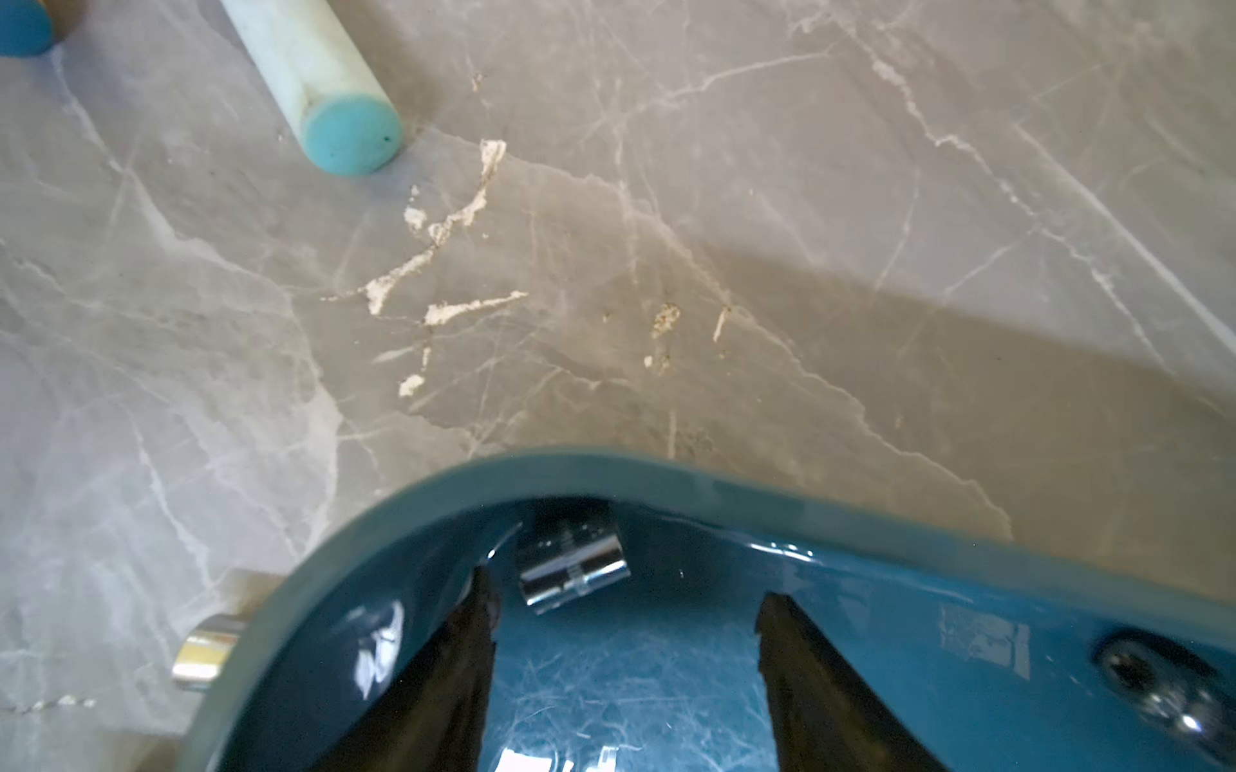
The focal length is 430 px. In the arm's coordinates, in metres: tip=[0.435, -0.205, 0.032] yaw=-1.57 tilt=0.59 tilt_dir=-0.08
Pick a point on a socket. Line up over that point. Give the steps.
Socket: pixel (571, 568)
Spot straight below the gripper: (616, 586)
Error right in the image ≈ -0.012 m
Error up in the image ≈ 0.007 m
Image right, in the arm's axes = (cos(yaw), sin(yaw)) = (cos(-1.57), sin(-1.57)) = (0.001, -1.000)
Image up, in the arm's axes = (-sin(yaw), cos(yaw)) = (1.000, 0.001)
Move = error right × image right + error up × image up = -0.012 × (0.001, -1.000) + 0.007 × (1.000, 0.001) = (0.007, 0.012) m
Target = tip + move = (0.435, -0.205) + (0.007, 0.012) = (0.442, -0.193) m
Length of the move = √(0.007² + 0.012²) = 0.014 m
Lined up before moving (within 0.02 m)? 0.014 < 0.02, so yes
